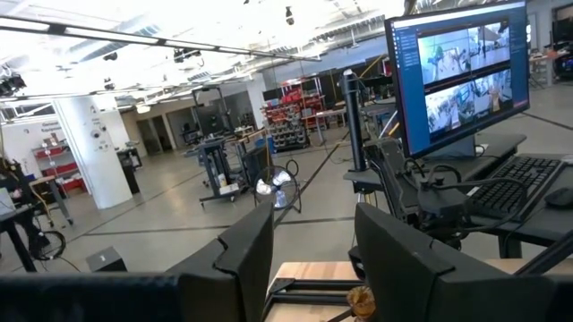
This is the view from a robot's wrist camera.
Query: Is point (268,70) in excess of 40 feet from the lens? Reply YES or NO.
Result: NO.
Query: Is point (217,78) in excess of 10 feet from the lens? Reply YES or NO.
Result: YES.
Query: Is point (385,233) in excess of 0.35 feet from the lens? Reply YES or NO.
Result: NO.
